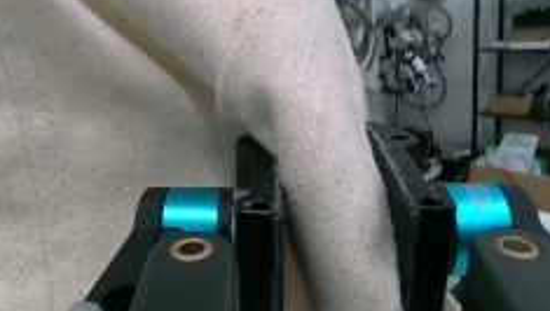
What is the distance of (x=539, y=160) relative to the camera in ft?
8.381

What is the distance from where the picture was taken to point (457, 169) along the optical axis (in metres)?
3.149

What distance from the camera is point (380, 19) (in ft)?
10.154

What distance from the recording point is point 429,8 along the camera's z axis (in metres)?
3.278

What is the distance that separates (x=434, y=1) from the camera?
325.2 cm

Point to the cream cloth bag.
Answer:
(5, 125)

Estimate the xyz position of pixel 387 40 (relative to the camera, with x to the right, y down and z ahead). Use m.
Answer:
(0.681, -0.698, 3.089)

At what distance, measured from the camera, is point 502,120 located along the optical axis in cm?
308.5

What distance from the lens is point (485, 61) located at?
313.0cm

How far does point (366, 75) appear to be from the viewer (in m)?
2.884

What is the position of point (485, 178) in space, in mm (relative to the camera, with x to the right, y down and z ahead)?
(1036, 114, 2512)
